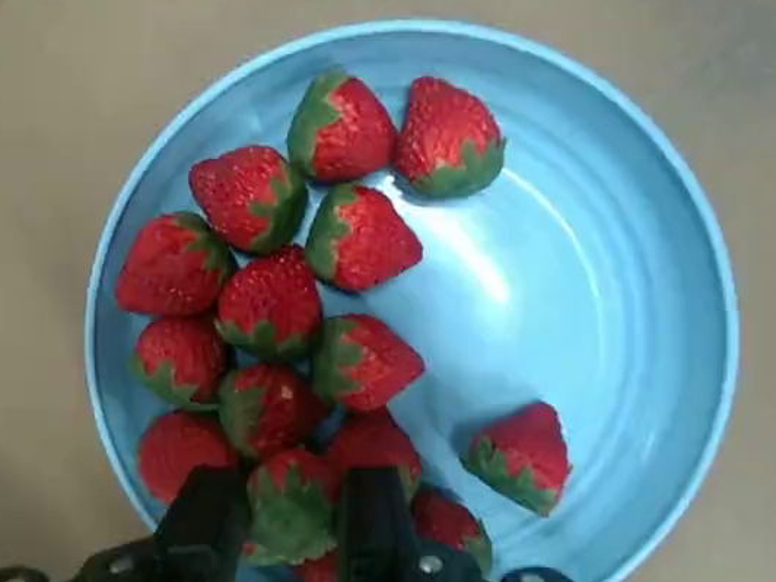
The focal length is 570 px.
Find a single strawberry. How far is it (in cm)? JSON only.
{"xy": [521, 458], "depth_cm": 16.9}
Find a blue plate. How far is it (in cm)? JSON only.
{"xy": [591, 296], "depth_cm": 18.5}
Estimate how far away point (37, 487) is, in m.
0.21
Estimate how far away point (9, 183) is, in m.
0.20
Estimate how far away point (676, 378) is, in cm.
17.7
